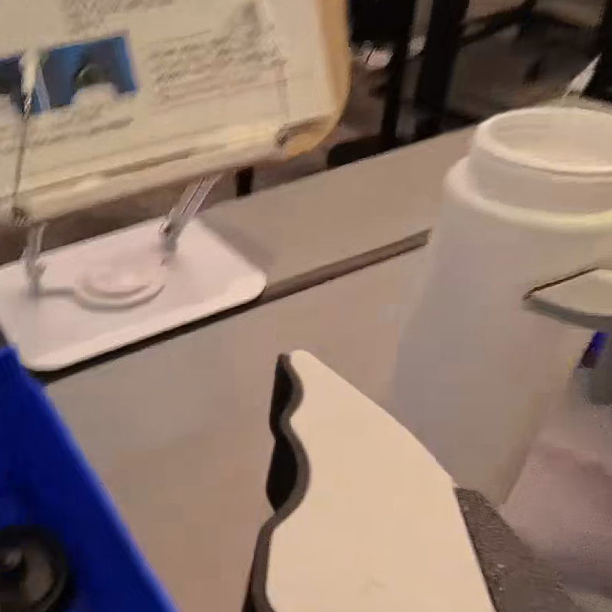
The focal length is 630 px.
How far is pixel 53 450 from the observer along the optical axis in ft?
0.95

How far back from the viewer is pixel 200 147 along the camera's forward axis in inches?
17.66

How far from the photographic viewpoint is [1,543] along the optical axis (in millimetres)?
309

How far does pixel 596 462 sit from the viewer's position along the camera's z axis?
442mm

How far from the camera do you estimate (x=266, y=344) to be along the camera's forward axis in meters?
0.51
